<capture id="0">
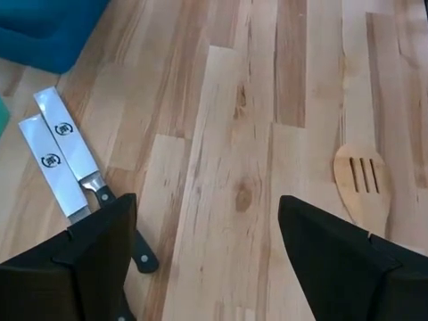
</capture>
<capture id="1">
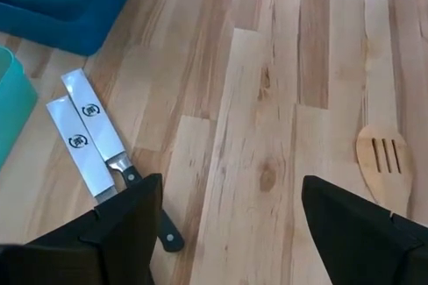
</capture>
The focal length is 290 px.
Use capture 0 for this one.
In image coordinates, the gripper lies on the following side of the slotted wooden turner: left.
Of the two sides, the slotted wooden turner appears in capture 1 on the right.
